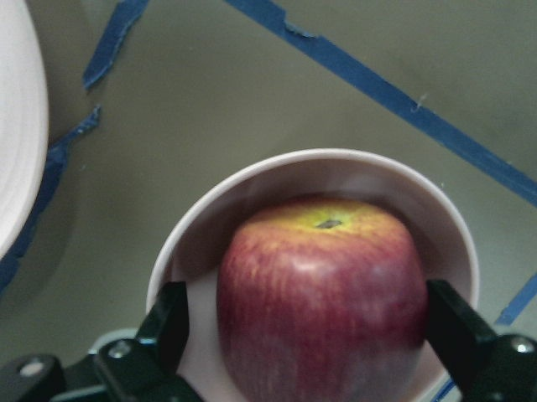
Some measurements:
**Tell me whether the apple @ (321, 291) is above or below the gripper axis in the wrist view, and how far. Answer in mm.**
up by 18 millimeters

**Tell me whether the bowl @ (351, 173) is above or below the gripper axis in the wrist view, and how far.
Options: down by 47 millimeters | up by 47 millimeters**
up by 47 millimeters

**Tell me whether the plate @ (23, 85) is above or below the gripper axis in the wrist view, and how far.
Options: up by 81 millimeters | down by 81 millimeters**
up by 81 millimeters

